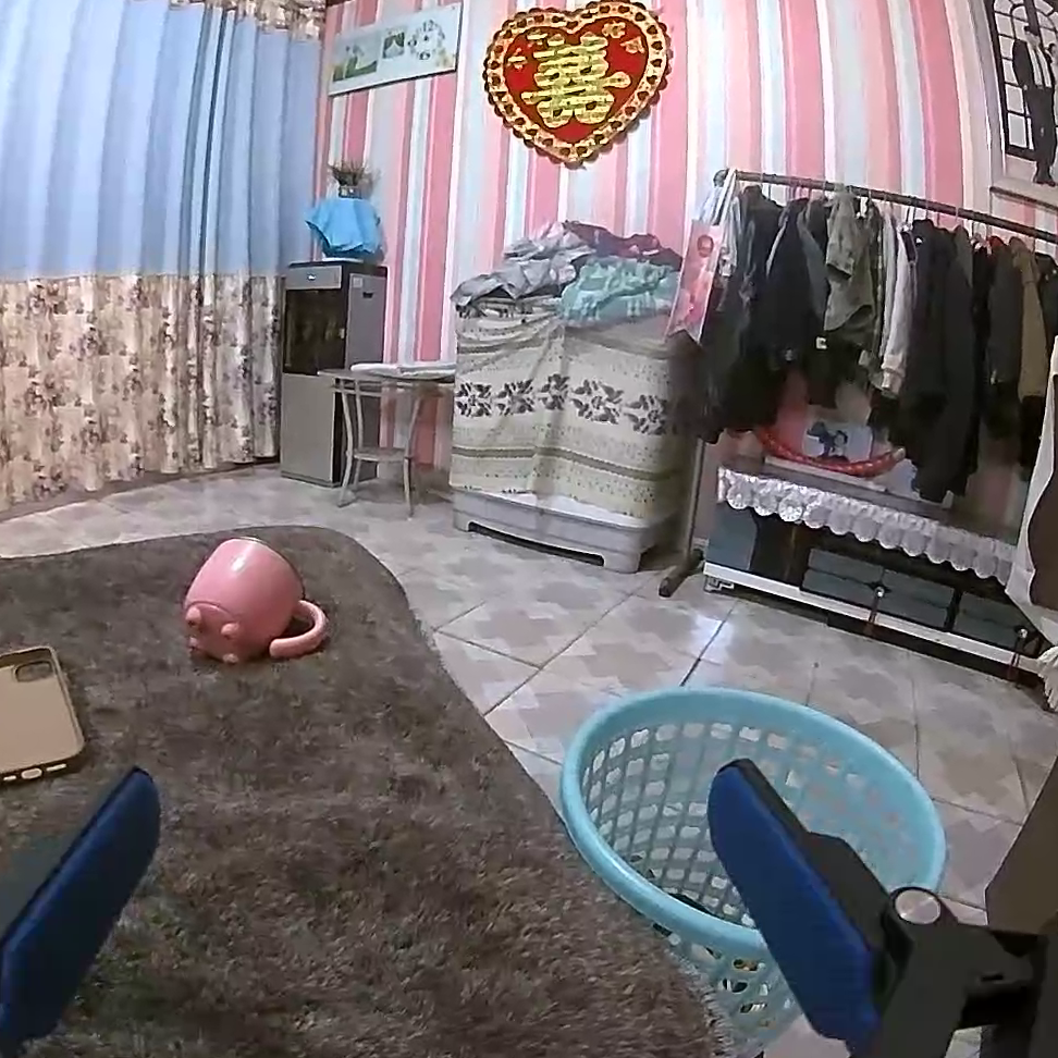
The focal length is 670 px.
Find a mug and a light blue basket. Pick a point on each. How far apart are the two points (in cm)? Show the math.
Mug: pixel (249, 606), depth: about 44.8 cm
Light blue basket: pixel (661, 811), depth: about 47.3 cm
Offset in the image plane: about 34.2 cm
Depth offset = 47.3 - 44.8 = 2.5 cm
Distance = sqrt(offset in the image plane^2 + depth offset^2) = sqrt(34.2^2 + 2.5^2) = 34.3 cm
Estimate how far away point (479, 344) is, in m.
2.20
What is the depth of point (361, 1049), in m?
0.20
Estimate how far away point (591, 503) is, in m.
2.12
